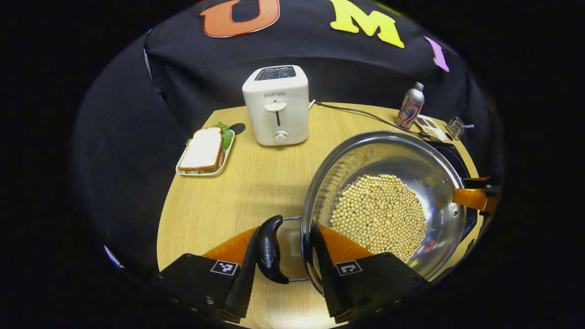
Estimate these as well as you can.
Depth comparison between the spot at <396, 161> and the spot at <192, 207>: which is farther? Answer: spot at <192, 207>
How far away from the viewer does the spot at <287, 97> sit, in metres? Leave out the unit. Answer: 0.214
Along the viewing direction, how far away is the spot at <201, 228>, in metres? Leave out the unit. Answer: 0.206
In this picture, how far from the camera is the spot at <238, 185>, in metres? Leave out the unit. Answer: 0.264
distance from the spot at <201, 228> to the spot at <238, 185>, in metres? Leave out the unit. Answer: 0.121
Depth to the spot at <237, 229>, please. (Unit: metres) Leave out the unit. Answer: 0.210
